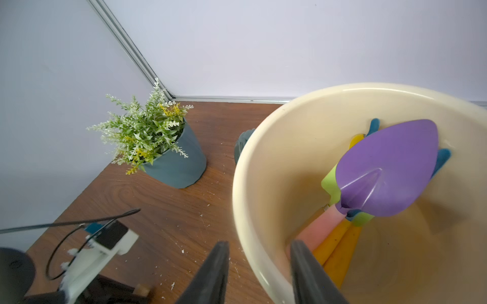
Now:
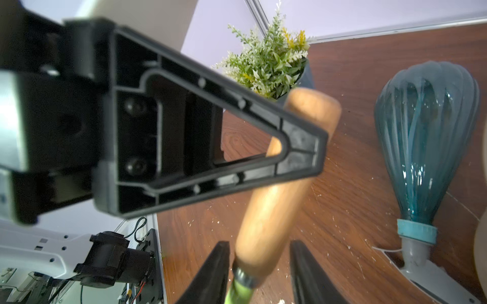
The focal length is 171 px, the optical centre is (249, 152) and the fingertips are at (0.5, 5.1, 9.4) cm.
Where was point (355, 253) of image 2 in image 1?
[233, 261]
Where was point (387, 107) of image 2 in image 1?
[237, 154]
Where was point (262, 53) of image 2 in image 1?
[144, 118]
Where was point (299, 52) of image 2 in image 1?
[174, 121]
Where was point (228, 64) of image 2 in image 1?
[109, 126]
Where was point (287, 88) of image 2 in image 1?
[168, 145]
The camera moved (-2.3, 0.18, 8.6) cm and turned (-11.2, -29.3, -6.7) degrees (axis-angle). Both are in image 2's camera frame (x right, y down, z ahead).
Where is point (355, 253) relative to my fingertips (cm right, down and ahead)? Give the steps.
Same point in image 1: (233, 261)
Lens distortion: small
With the camera's turn undone = (233, 261) rotated by (11.2, 29.3, 6.7) degrees = (311, 226)
Parallax in x = 311 - 355 = -44 px
Pixels from centre = 311 - 249 = 62 px
Depth = (focal length · move right - pixels from centre · move ahead) / parallax = (171 · (-2.3) - 62 · 8.6) / (-44) = (-393.3 - 533.2) / (-44) = -926.5 / (-44) = 21.1 cm
Right of the camera ≈ 13.1 cm
Down from the camera ≈ 11.6 cm
Offset = (right, down, depth) - fingertips = (13.1, 11.6, 21.1) - (0.5, 5.1, 9.4) = (12.6, 6.5, 11.7) cm
Between the fingers? no
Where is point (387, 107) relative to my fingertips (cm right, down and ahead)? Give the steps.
Same point in image 1: (237, 154)
Lens distortion: small
With the camera's turn undone = (237, 154) rotated by (11.2, 29.3, 6.7) degrees = (333, 122)
Parallax in x = 333 - 387 = -54 px
Pixels from centre = 333 - 249 = 84 px
Depth = (focal length · move right - pixels from centre · move ahead) / parallax = (171 · (-2.3) - 84 · 8.6) / (-54) = (-393.3 - 722.4) / (-54) = -1115.7 / (-54) = 20.7 cm
Right of the camera ≈ 16.7 cm
Down from the camera ≈ -5.1 cm
Offset = (right, down, depth) - fingertips = (16.7, -5.1, 20.7) - (0.5, 5.1, 9.4) = (16.2, -10.2, 11.3) cm
Between the fingers? no
